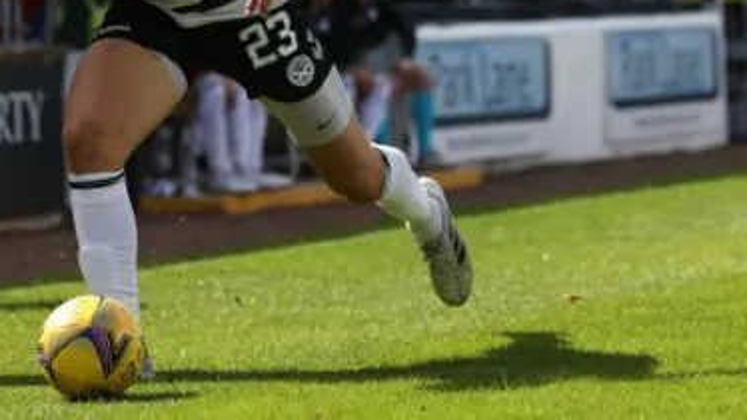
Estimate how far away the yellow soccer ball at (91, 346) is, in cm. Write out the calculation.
Edges: (37, 346), (145, 346)
Physical size ≈ 31.3 cm
Apparent size = 145 - 37 = 108 px
Focal length ≈ 2380 px
Distance = focal length · physical size / apparent size = 2380 · 31.3 / 108 = 689.8 cm
